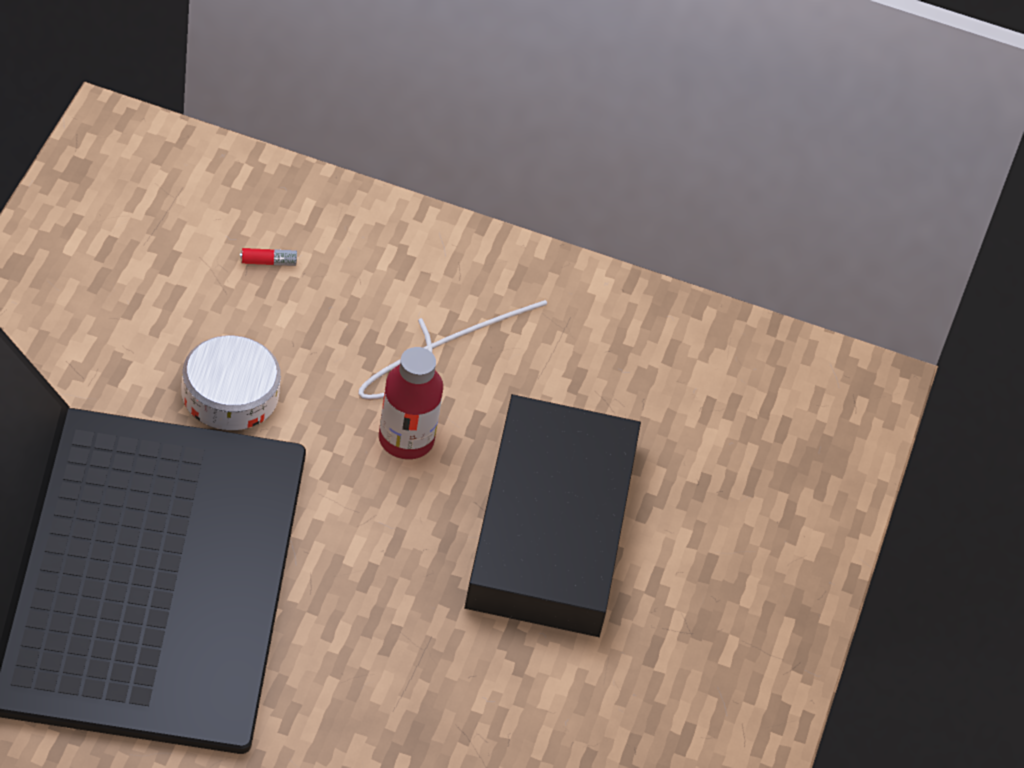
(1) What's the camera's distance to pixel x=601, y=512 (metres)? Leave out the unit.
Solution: 2.44
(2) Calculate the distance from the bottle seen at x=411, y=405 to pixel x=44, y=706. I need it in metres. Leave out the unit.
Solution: 0.40
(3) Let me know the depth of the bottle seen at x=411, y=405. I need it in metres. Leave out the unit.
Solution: 2.44
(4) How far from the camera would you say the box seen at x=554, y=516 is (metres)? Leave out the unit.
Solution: 2.43
